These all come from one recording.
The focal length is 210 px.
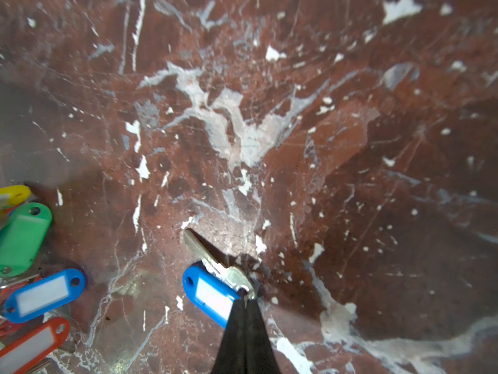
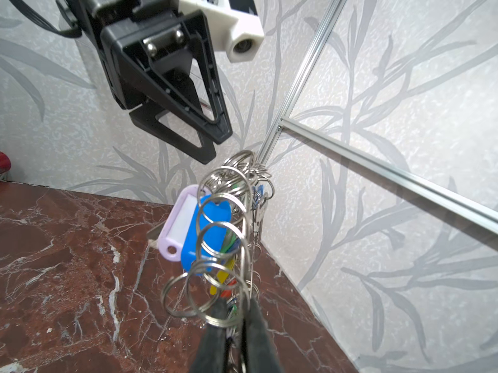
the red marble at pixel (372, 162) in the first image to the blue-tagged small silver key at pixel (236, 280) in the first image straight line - 86 mm
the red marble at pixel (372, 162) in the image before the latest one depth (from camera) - 92 mm
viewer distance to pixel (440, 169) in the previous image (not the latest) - 86 mm
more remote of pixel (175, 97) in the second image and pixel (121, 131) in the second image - pixel (121, 131) in the second image
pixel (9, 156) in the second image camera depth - 479 mm
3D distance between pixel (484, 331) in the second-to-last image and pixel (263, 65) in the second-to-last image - 141 mm
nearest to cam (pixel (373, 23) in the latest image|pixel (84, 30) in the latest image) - pixel (84, 30) in the latest image
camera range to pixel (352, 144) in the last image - 626 mm
